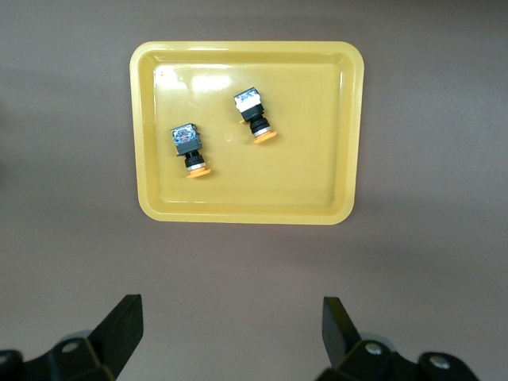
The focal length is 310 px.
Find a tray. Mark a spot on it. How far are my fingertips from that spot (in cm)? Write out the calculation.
Where the fingertips would meet: pixel (235, 303), depth: about 16.4 cm
Tray: pixel (317, 167), depth: about 48.4 cm
Ahead = object depth - fingertip depth = 48.4 - 16.4 = 32.0 cm
Right of the fingertips: about 10.8 cm
Down from the fingertips: about -9.9 cm
Straight-line distance = sqrt(ahead^2 + right^2 + down^2) = sqrt(32.0^2 + 10.8^2 + (-9.9)^2) = 35.2 cm
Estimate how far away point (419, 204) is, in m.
0.487
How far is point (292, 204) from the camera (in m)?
0.498
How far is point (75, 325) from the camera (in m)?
0.560
